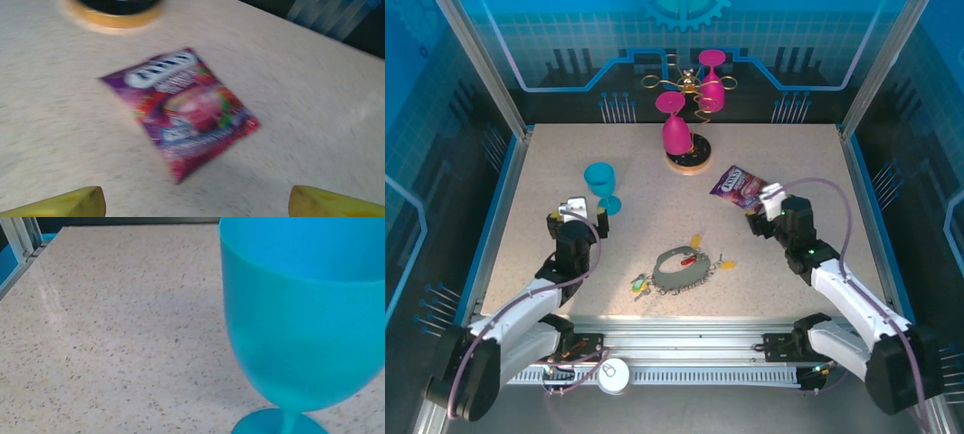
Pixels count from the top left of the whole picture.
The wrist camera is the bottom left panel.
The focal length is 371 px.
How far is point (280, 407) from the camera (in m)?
0.19
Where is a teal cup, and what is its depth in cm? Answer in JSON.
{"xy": [334, 309], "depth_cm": 12.0}
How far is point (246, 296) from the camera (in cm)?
13.8
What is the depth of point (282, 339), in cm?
13.8
